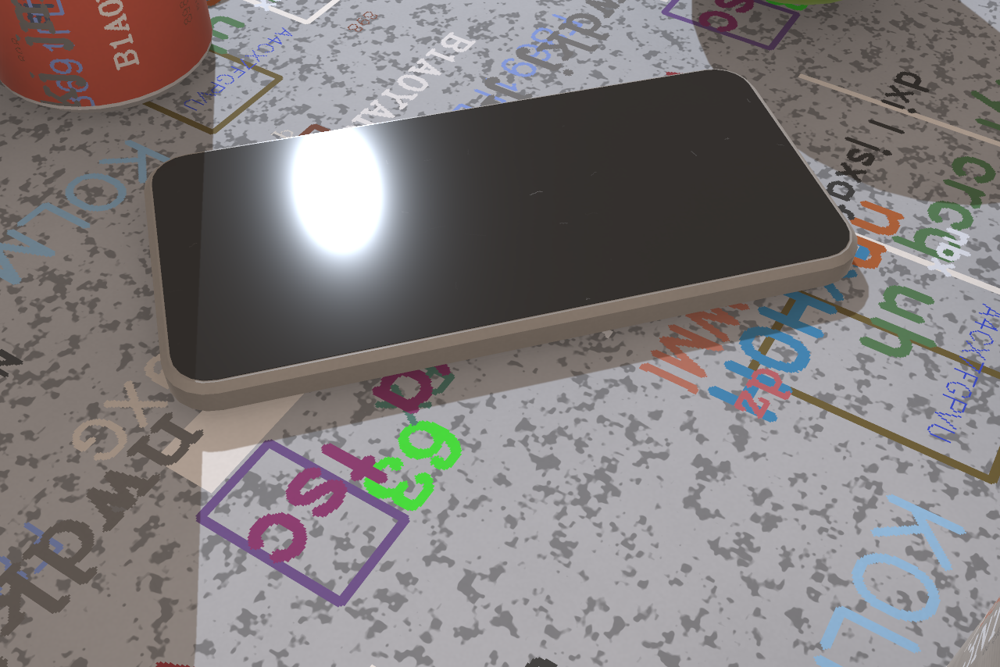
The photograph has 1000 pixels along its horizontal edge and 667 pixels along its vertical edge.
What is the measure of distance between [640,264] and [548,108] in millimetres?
52

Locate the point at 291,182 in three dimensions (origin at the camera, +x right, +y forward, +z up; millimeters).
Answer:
(-45, 234, 32)

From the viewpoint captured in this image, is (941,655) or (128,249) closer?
(941,655)

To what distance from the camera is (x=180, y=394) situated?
0.20 meters

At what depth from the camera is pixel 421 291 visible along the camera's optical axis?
0.701 ft

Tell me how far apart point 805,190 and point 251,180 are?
0.12 metres

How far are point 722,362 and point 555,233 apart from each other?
0.140 feet

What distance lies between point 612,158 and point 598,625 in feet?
0.35

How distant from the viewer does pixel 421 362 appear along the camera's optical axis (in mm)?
208

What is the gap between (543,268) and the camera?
218mm

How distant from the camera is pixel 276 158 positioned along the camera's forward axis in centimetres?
23.9

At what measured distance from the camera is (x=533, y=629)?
17.7 cm

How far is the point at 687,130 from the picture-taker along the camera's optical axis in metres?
0.25

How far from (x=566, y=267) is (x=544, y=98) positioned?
0.06 m

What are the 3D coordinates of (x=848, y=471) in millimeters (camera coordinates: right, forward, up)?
(63, 197, -25)

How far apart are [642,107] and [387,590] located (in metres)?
0.13

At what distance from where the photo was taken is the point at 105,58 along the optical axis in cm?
24.7

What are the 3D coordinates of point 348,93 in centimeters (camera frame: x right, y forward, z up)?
(-3.7, 26.8, 5.9)

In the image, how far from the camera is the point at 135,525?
18.9 centimetres

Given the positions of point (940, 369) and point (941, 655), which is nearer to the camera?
point (941, 655)
